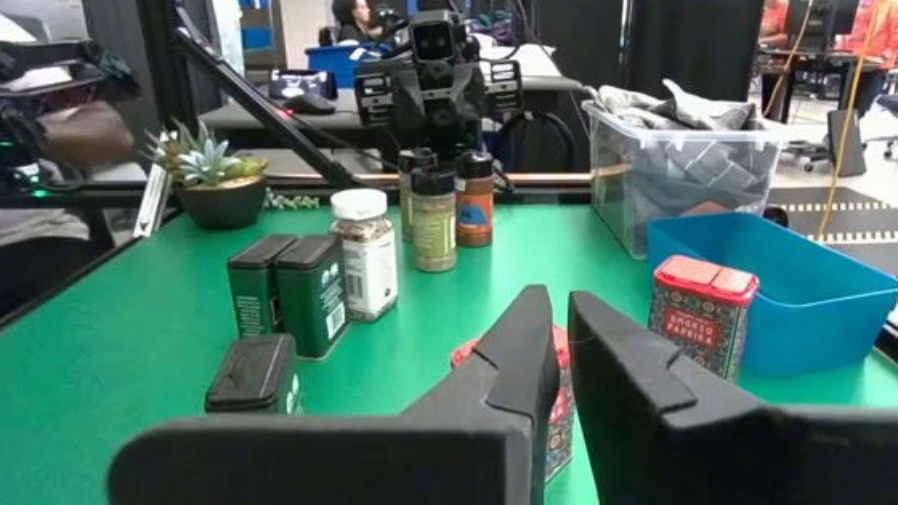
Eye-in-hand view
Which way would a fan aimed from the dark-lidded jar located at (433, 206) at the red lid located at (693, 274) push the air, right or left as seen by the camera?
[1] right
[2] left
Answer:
[1] right
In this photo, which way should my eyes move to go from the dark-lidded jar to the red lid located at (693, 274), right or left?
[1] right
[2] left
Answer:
[1] right
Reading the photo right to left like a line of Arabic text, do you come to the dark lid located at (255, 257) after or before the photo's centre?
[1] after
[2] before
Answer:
[1] after
